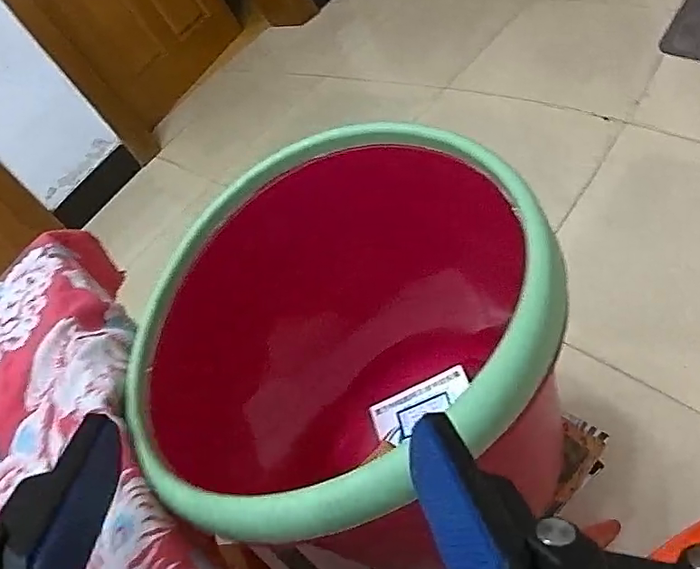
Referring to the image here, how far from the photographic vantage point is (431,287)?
413 millimetres

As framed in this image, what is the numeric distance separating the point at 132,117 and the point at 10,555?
1988 millimetres

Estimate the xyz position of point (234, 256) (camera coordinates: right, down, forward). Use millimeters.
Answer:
(-77, -19, 367)

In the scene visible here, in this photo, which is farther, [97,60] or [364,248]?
[97,60]

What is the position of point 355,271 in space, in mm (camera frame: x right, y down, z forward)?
(4, -9, 404)

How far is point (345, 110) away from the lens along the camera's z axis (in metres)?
1.490

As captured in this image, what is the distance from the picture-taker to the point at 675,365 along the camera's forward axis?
2.196ft

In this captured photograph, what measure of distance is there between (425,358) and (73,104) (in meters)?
1.668

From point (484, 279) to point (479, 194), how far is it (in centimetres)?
8.5

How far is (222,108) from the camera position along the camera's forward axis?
74.85 inches

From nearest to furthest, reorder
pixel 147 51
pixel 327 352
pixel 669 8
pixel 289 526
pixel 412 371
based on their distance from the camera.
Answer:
1. pixel 289 526
2. pixel 327 352
3. pixel 412 371
4. pixel 669 8
5. pixel 147 51

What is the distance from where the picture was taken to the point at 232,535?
0.202m

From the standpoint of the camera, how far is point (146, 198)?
1711mm

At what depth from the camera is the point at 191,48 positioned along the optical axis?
2.177m

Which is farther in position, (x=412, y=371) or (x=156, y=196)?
(x=156, y=196)

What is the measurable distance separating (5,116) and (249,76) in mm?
911

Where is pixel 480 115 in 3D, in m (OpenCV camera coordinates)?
(0.307, -0.381, 1.210)

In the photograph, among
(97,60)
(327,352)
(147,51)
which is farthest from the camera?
(147,51)

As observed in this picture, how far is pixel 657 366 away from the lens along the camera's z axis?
68.1 centimetres

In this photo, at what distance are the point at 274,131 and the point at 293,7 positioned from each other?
831 millimetres

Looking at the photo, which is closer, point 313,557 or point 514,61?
point 313,557

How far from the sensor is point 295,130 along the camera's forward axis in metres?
1.539

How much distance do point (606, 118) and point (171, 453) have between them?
3.489ft
